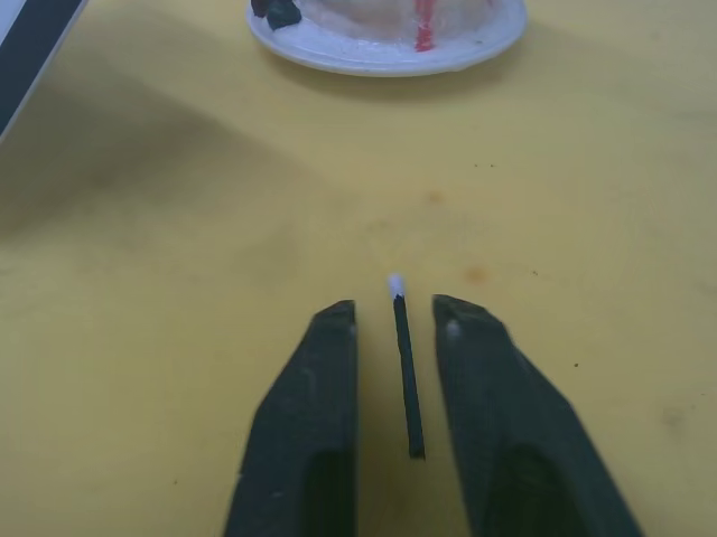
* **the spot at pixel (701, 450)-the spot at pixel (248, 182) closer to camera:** the spot at pixel (701, 450)
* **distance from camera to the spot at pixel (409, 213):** 12.6 cm
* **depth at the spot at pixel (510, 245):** 11.8 cm
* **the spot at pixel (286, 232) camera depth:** 12.1 cm
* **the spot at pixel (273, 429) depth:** 6.5 cm
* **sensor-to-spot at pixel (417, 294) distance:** 10.8 cm
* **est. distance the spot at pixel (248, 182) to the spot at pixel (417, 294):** 6.4 cm
